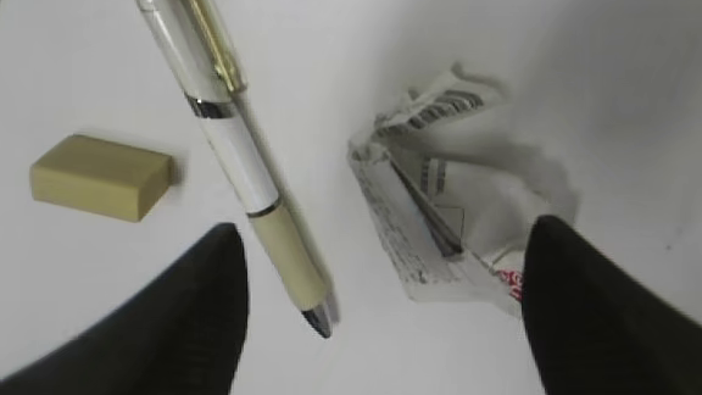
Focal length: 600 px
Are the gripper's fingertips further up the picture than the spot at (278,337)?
Yes.
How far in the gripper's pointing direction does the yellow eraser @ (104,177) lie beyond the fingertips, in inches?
2.1 inches more.
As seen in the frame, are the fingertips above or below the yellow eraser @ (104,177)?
In the frame, the fingertips are below the yellow eraser @ (104,177).
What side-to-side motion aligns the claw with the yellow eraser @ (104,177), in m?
Just about 0.079 meters to the left.
